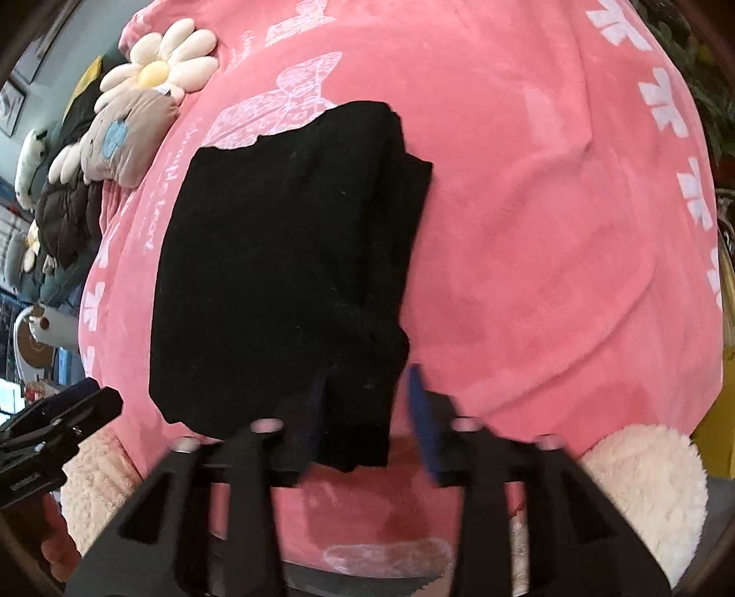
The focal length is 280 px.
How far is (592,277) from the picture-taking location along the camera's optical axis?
0.492ft

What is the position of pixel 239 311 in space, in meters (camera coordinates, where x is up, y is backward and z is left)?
(-0.007, -0.179, 0.088)

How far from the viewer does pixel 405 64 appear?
262mm

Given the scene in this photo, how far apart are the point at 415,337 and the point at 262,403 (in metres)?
0.105

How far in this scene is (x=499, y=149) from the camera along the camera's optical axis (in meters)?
0.192

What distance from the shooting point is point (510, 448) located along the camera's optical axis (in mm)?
68

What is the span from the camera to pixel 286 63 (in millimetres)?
339

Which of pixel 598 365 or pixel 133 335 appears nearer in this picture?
pixel 598 365

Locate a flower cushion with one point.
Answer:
[161,69]

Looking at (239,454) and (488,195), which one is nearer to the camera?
(239,454)

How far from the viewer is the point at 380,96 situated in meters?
0.243

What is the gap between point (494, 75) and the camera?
0.239m

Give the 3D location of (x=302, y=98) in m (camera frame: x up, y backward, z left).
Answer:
(0.244, -0.274, 0.080)

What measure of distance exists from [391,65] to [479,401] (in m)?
0.376

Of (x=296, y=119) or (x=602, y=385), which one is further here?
(x=296, y=119)

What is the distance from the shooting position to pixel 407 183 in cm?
18.9

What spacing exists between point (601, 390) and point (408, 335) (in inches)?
5.46

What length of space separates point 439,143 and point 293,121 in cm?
16.9
